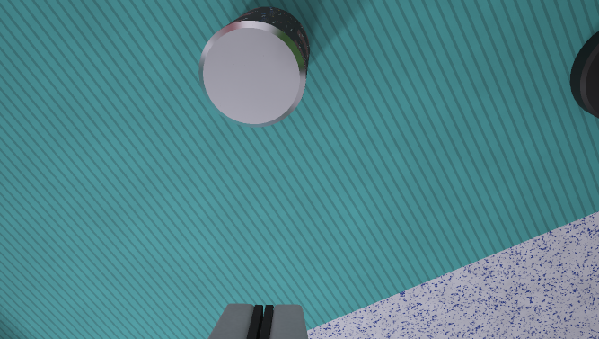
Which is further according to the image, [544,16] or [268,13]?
[544,16]

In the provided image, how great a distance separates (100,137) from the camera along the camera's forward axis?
442mm

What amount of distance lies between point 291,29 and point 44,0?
0.774 ft

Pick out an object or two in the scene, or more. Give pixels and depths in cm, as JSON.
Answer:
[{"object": "can", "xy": [256, 67], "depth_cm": 29.5}]

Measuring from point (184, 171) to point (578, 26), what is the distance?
1.269 ft

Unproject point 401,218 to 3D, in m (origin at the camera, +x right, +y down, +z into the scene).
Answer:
(0.107, 0.052, 0.466)

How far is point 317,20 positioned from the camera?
385 millimetres

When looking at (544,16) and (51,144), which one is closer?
(544,16)

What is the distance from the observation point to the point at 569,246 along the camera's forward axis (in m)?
1.560

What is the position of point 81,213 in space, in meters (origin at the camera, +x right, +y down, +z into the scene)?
(-0.237, 0.048, 0.481)

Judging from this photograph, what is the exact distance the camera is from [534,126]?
0.417 metres

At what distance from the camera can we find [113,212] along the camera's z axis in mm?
479

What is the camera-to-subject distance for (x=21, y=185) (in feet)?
1.542

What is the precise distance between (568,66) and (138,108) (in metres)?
0.398

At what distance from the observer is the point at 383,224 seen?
1.542ft

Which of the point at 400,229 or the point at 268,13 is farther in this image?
the point at 400,229

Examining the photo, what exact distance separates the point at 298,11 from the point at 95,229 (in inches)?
12.65

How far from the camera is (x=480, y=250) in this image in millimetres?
478
